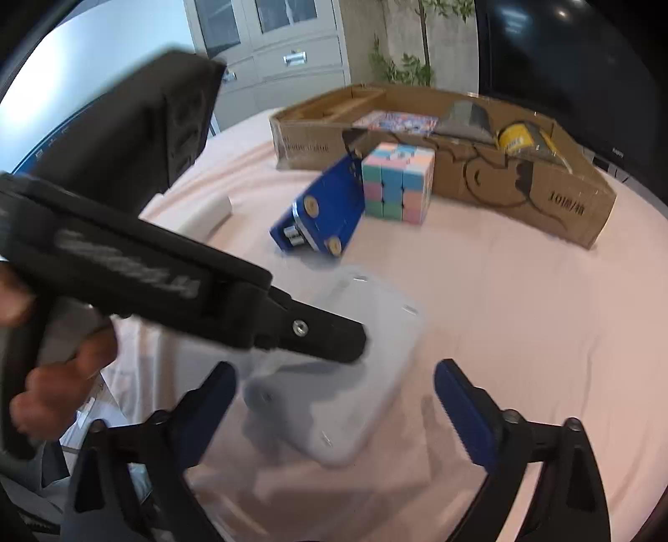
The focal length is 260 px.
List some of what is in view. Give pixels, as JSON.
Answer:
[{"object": "pink cloth", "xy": [522, 317]}, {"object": "cardboard box", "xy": [459, 175]}]

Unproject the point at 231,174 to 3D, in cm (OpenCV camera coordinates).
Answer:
(-17.8, -19.2, 39.6)

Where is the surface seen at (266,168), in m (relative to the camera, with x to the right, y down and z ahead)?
(-0.112, -0.194, 0.389)

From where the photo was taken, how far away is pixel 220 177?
400mm

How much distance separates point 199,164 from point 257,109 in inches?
31.39

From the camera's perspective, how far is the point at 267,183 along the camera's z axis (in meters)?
0.354

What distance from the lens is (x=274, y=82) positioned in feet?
2.802

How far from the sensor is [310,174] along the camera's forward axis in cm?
35.5

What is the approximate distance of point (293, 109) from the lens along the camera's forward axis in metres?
0.385

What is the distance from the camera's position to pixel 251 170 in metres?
0.394

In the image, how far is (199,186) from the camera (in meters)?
0.395

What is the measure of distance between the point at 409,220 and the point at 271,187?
20.5cm

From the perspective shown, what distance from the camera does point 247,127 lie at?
586 mm

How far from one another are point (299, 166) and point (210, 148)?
1.116 ft
